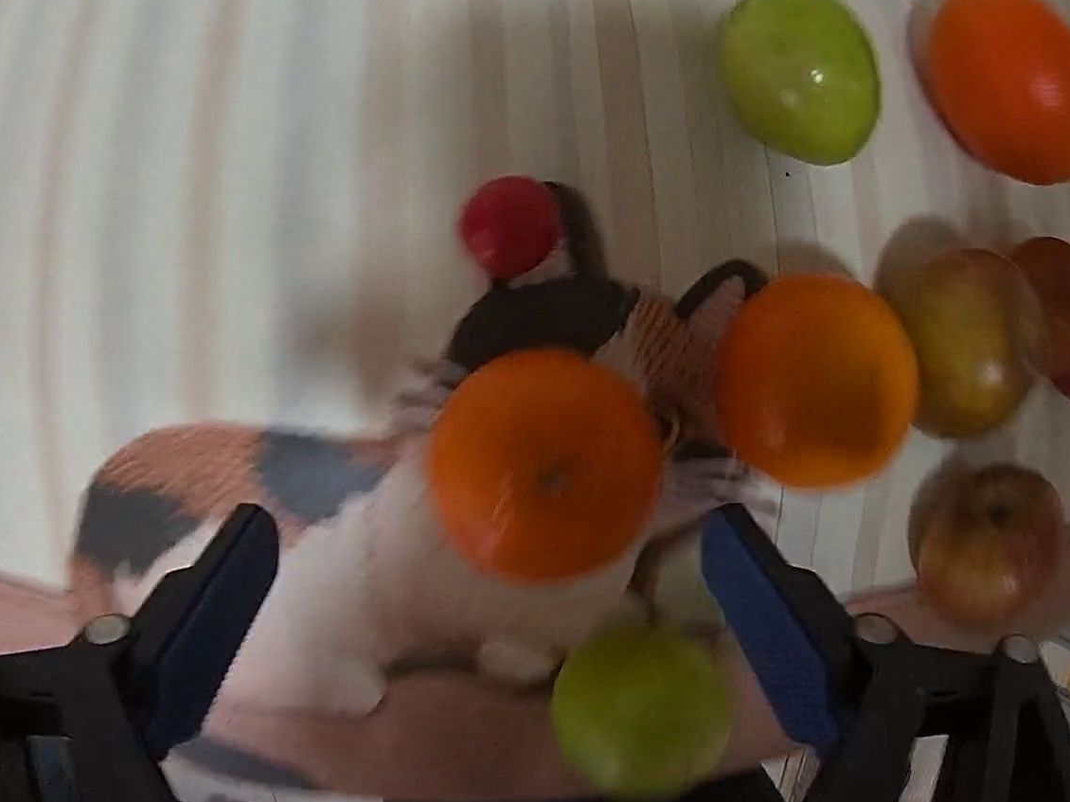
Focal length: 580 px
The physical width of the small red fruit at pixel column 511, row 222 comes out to 2.4 centimetres.
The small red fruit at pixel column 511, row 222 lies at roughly 13.2 centimetres from the camera.
